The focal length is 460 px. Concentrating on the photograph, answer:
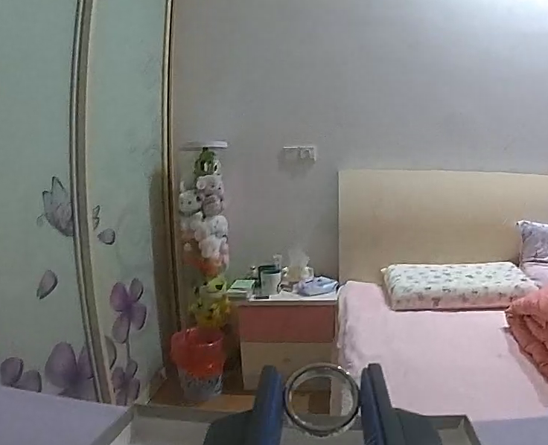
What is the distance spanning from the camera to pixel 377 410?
0.306ft

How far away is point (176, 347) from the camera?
2.016 metres

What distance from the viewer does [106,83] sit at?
5.613 feet

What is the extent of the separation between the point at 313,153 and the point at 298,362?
3.351 ft

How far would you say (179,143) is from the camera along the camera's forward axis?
7.797ft

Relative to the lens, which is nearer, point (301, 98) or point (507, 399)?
point (507, 399)

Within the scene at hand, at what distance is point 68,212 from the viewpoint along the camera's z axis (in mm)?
1505

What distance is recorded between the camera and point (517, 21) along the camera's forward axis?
2.076m

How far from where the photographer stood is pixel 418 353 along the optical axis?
1.342 m

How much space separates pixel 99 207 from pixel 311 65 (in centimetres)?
127.3

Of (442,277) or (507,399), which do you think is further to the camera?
(442,277)

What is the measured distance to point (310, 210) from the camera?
7.568 feet

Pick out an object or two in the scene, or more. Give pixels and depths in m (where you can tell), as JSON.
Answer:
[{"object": "shallow grey tray", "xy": [146, 423], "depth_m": 0.407}, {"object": "silver bangle", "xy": [322, 401]}]

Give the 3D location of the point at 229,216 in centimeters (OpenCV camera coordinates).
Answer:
(-22.9, -3.0, 236.3)

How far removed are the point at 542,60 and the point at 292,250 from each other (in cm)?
172.1

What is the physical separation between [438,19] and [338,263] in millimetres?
1402

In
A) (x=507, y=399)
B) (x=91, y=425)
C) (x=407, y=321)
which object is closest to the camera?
(x=91, y=425)

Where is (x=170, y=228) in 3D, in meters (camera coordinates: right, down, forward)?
(-0.535, 0.027, 2.341)
